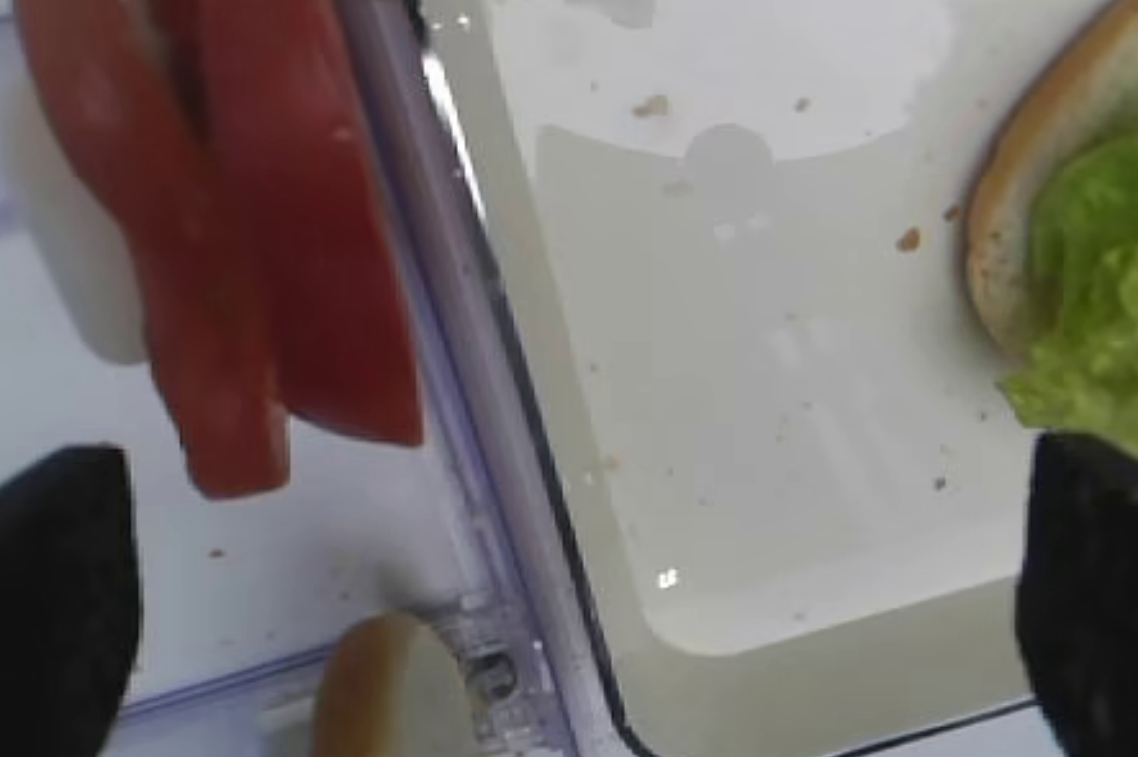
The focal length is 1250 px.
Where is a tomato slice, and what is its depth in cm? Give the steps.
Position in the image: (288, 127)
Opposite edges: (226, 177), (366, 145)
Size in the image = sqrt((366 - 226)^2 + (177 - 145)^2) = 144 px
Actual size: about 1.7 cm
Distance from the camera = focal length * actual size / size in the image = 1250 * 1.7 / 144 = 14.8 cm
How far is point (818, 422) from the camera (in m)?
0.245
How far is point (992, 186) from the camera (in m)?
0.220
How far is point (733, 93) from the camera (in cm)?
21.3
